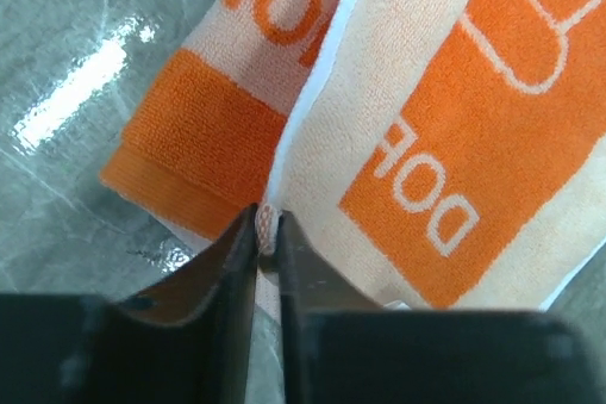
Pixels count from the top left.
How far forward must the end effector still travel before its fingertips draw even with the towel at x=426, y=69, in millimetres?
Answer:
73
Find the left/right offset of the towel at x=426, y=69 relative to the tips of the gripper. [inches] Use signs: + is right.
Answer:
2.5
